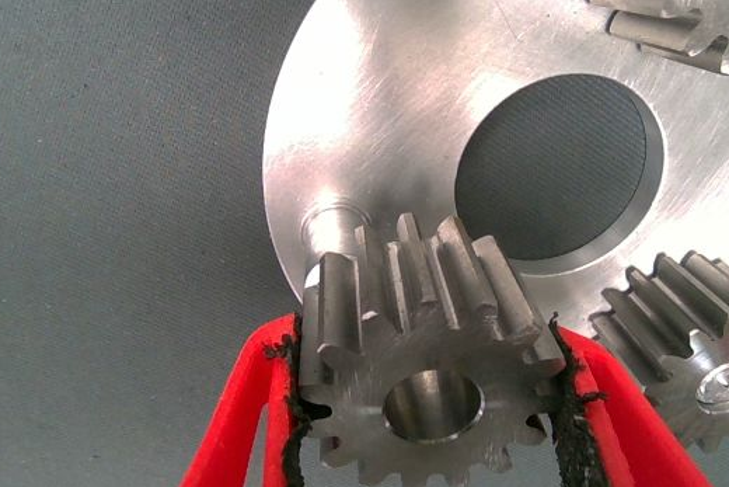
Operator: Which of the small gear near column 429, row 355 or the smaller gear near column 712, row 348 would a right-to-left scan of the image pass over second?
A: the small gear
B: the smaller gear
Robot: A
Operator: Sweeping a sheet leftward across the whole view, which ends up covered last: the smaller gear near column 712, row 348 or the small gear near column 429, row 355?
A: the smaller gear
B: the small gear
Robot: B
